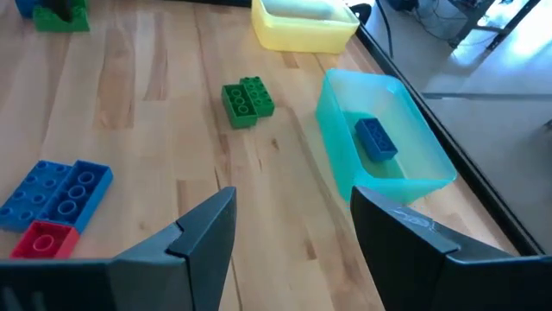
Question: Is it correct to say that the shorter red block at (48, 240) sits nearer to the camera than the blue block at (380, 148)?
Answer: yes

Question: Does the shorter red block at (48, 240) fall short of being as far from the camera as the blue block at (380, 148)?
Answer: yes

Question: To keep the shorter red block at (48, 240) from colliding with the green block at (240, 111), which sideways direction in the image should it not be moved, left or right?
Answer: right

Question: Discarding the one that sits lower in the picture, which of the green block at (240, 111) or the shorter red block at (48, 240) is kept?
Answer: the green block

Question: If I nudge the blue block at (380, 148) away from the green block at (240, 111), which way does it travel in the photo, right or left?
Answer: right

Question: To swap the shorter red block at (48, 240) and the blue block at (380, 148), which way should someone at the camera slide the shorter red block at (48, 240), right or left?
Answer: right

